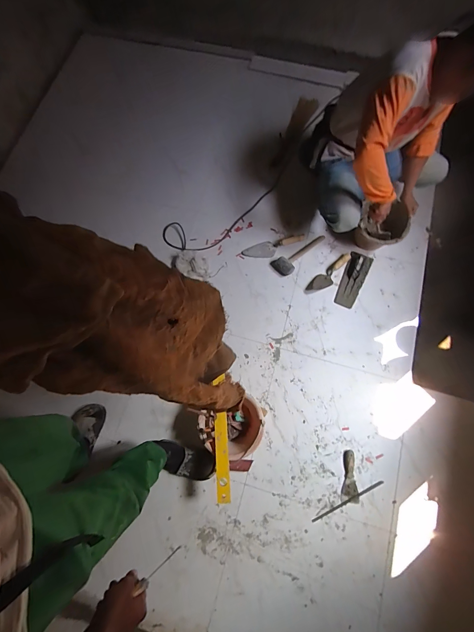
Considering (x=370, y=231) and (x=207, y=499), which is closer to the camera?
(x=207, y=499)

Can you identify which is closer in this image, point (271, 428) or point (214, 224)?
point (271, 428)

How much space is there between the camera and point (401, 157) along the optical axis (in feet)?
4.674

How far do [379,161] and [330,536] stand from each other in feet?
4.856

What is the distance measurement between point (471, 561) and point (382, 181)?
5.248 feet

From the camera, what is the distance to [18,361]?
0.819ft

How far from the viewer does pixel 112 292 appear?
26.6 cm

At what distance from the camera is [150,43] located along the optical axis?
6.678 feet

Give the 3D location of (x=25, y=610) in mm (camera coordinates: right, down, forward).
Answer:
(-286, 399, 390)

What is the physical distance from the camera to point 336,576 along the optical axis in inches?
45.32

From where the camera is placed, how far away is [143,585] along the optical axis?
0.580m

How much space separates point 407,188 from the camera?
1461 mm

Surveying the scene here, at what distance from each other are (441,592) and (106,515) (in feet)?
4.723

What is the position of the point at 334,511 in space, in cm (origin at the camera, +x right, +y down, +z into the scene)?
(40.9, 82.3, 122.8)

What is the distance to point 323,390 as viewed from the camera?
4.462 ft

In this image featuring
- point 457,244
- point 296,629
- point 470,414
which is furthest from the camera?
point 457,244

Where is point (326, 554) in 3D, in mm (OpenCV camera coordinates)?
(362, 966, 1183)

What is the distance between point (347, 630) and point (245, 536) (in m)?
0.483

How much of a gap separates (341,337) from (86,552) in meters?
1.238

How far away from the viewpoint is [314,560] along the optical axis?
1.161 meters

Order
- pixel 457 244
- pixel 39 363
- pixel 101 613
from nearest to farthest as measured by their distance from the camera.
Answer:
pixel 39 363
pixel 101 613
pixel 457 244

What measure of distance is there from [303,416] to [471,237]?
1638 millimetres

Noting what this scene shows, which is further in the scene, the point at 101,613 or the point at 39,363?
the point at 101,613
